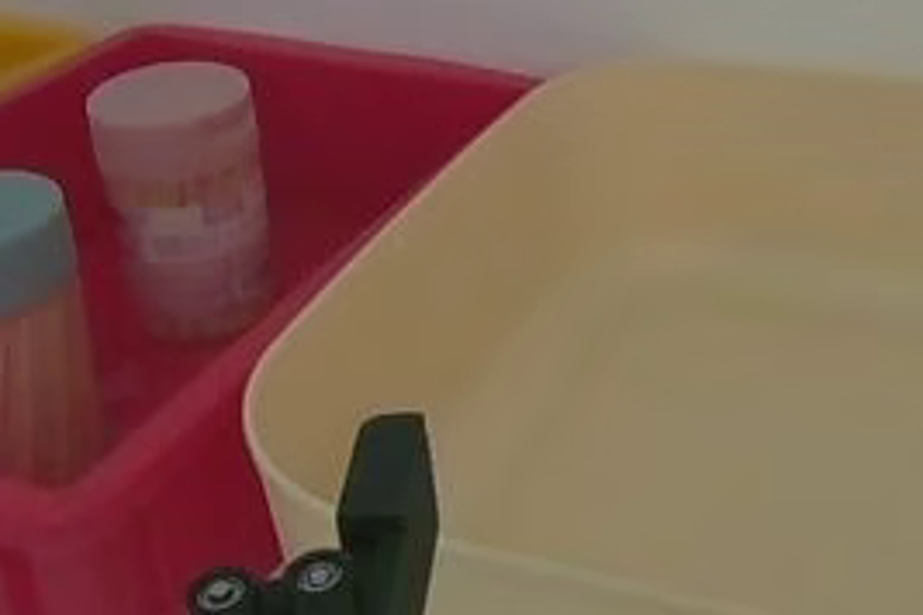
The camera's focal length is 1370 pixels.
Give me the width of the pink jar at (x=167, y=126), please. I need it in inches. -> Close to 1.8 inches.
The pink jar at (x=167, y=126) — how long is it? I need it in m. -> About 0.089 metres.
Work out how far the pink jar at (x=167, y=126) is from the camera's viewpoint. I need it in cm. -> The camera is 40.4 centimetres from the pink jar at (x=167, y=126).
